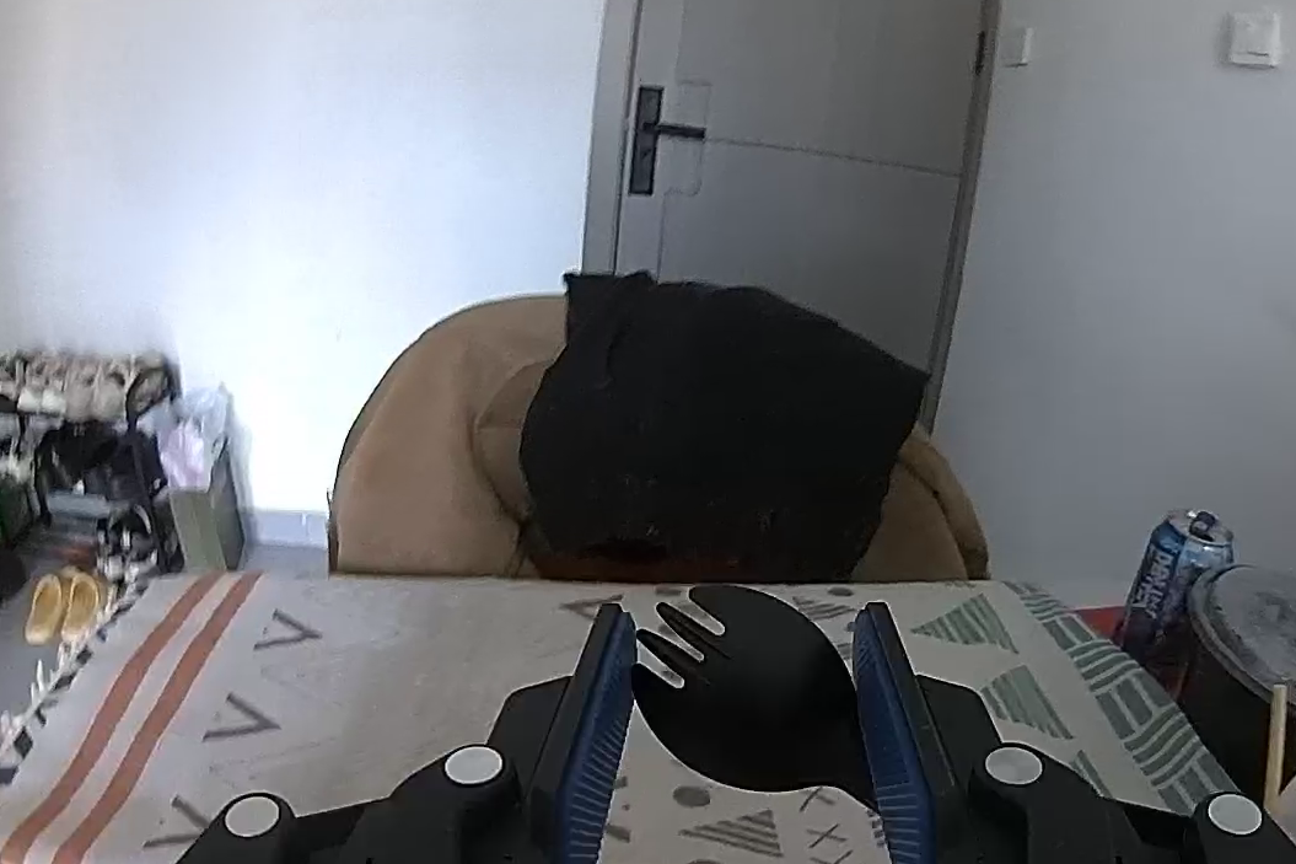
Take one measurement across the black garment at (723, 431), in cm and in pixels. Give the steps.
True span ≈ 27.5 cm
Endpoints: (532, 403), (895, 456)
Apparent span = sqrt((895 - 532)^2 + (456 - 403)^2) = 367 px
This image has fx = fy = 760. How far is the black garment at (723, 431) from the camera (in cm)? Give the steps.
Depth = focal length * true span / apparent span = 760 * 27.5 / 367 = 56.9 cm
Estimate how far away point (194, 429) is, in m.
1.389
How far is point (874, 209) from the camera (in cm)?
165.8
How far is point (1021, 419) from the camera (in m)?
1.486
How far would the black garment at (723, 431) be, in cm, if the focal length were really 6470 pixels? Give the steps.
Depth = focal length * true span / apparent span = 6470 * 27.5 / 367 = 484.8 cm
